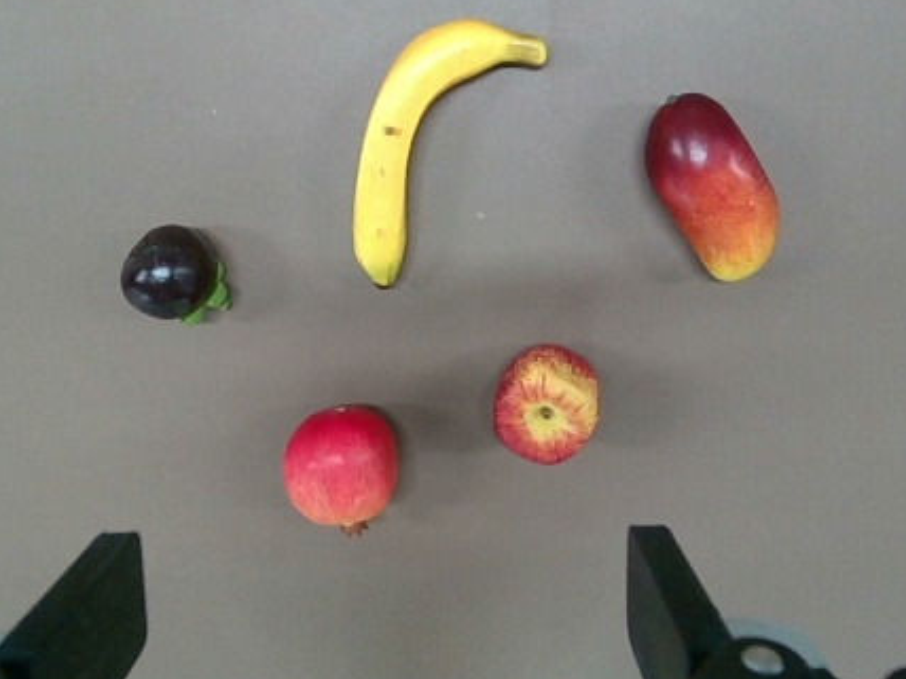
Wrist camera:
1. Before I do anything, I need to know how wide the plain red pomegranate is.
7.3 cm
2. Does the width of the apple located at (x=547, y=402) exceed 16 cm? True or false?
false
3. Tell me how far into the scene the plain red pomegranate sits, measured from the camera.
52.5 cm
